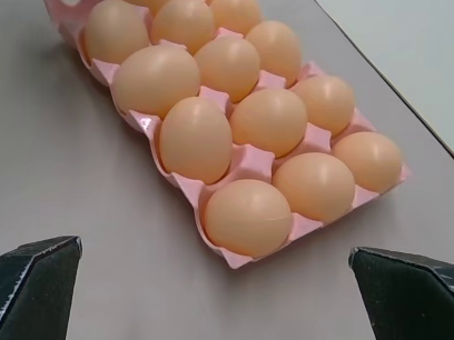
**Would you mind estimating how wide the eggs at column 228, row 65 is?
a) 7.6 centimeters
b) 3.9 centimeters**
b) 3.9 centimeters

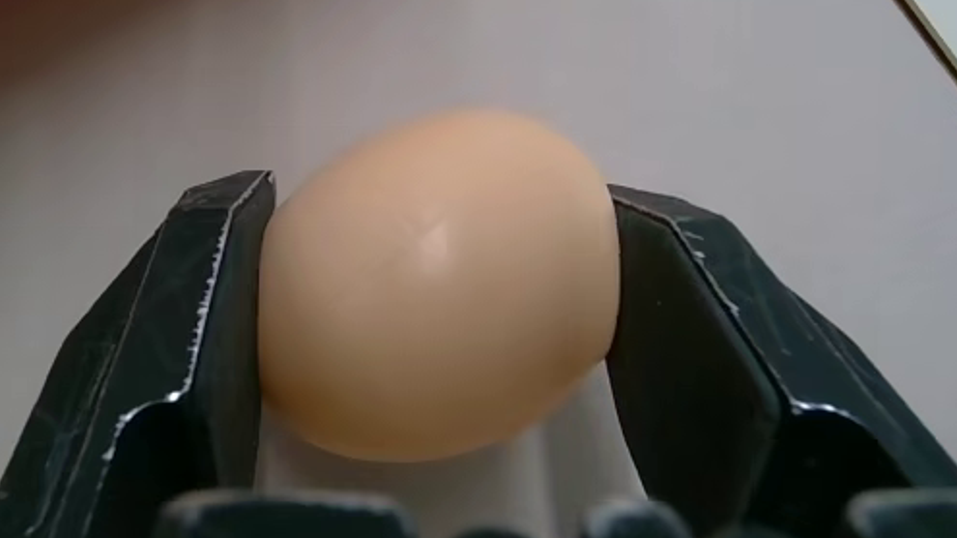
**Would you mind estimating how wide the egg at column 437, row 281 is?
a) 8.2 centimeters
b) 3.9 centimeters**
b) 3.9 centimeters

